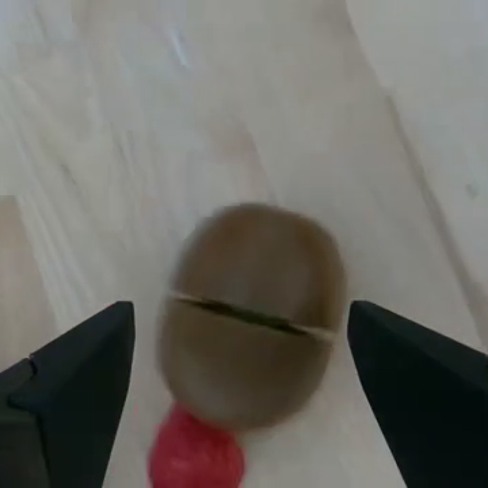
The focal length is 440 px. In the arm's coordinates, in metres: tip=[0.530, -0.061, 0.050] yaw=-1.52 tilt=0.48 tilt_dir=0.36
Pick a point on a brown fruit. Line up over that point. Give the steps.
Brown fruit: at (260, 265)
Where the gripper would land: (246, 324)
Offset right in the image: about 0.004 m
Offset up in the image: about 0.015 m
Image right, in the arm's axes = (cos(yaw), sin(yaw)) = (cos(-1.52), sin(-1.52)) = (0.051, -0.999)
Image up, in the arm's axes = (-sin(yaw), cos(yaw)) = (0.999, 0.051)
Move = offset right * image right + offset up * image up = 0.004 * (0.051, -0.999) + 0.015 * (0.999, 0.051) = (0.015, -0.003) m
Goal = tip + move = (0.530, -0.061) + (0.015, -0.003) = (0.545, -0.064) m
Length of the move = sqrt(0.015^2 + (-0.003)^2) = 0.015 m
Lined up before the move (within 0.02 m)? 0.015 < 0.02, so yes
